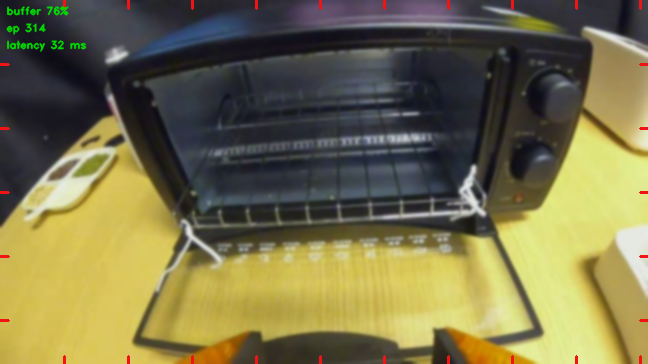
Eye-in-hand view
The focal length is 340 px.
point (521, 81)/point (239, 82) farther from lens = point (239, 82)
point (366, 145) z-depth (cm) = 35.0
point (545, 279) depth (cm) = 22.1
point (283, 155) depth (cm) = 35.3
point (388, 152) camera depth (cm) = 34.2
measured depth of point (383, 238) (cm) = 28.1
